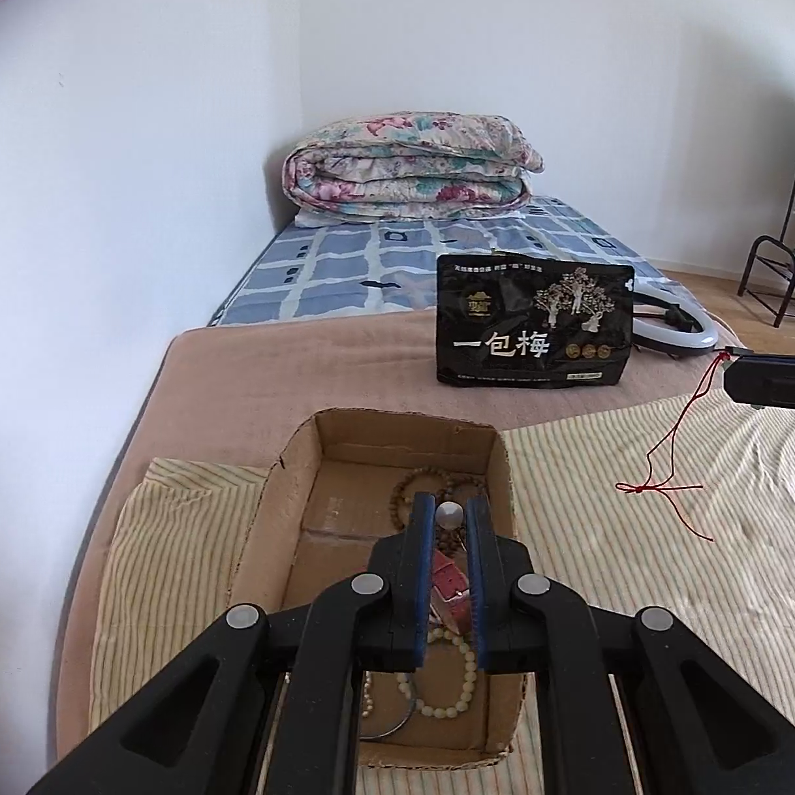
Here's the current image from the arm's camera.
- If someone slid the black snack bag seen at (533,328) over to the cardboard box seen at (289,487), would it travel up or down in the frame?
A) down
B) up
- A
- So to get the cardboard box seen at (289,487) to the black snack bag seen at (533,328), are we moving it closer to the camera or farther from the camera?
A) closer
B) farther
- B
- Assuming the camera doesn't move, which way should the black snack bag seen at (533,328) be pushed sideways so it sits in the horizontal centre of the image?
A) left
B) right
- A
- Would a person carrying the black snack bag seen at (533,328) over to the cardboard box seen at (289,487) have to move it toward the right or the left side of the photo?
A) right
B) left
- B
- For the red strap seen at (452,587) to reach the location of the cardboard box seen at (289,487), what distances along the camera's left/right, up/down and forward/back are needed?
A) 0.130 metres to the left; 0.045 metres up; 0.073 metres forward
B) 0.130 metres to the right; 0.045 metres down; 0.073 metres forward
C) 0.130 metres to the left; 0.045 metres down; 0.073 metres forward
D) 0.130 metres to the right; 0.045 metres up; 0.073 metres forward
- A
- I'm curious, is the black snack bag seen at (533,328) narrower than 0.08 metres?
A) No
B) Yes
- A
